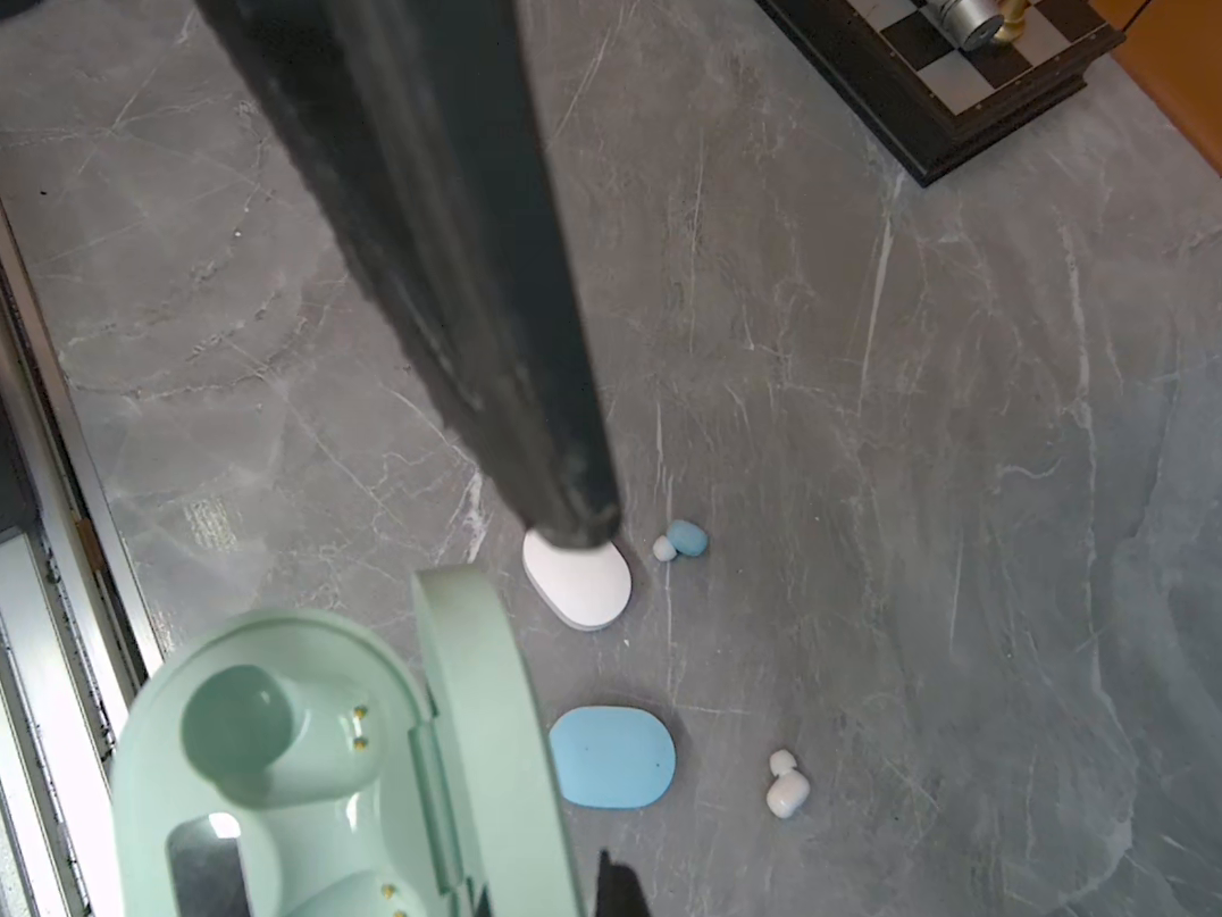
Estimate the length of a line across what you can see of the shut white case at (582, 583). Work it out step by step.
True size ≈ 5.0 cm
Edge pixels: (529, 575), (632, 592)
Apparent size = √((632 - 529)² + (592 - 575)²) = 104 px
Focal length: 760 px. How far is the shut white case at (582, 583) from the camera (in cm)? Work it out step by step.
Depth = focal length · true size / apparent size = 760 · 5.0 / 104 = 36.5 cm
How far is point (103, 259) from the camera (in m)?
0.44
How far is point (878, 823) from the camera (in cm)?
36.5
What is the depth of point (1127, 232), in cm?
48.9
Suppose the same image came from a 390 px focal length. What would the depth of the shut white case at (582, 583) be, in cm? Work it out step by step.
Depth = focal length · true size / apparent size = 390 · 5.0 / 104 = 18.8 cm
